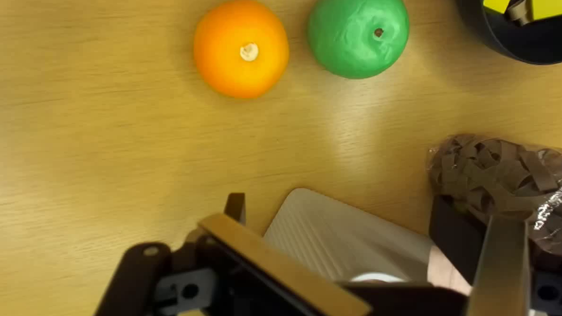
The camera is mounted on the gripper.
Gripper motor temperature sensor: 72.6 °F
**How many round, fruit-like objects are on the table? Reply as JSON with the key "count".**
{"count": 2}

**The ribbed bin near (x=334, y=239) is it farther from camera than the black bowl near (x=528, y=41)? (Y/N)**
N.

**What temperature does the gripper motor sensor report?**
The gripper motor sensor reports 72.6 °F.

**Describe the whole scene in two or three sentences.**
An orange and a green apple, both fruit-like objects, sit side by side on a light wooden table. A black container holding something yellow is in the top right corner, with a clear bag of brown strips below it. A gripper reaches in from the bottom, partly covering a greyish, rounded-corner object.

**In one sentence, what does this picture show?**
It shows a gripper's view of a wooden tabletop with fruit-like objects, a dark container and a bag of brown strips.

